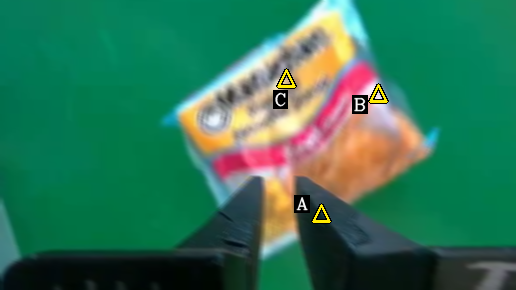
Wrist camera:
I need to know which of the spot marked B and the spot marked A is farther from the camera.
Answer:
Probably the spot marked B.
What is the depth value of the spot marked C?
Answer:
The spot marked C sits about 18 centimeters away.
